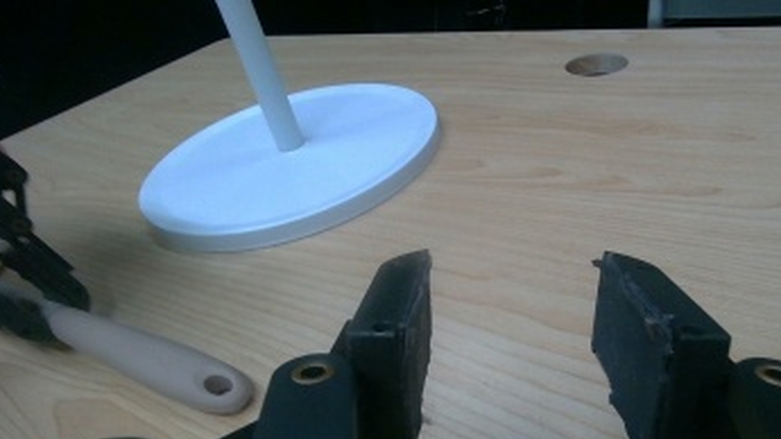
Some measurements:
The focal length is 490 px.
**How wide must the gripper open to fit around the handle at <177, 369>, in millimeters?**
18 millimeters

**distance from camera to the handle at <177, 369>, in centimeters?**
19.5 centimeters

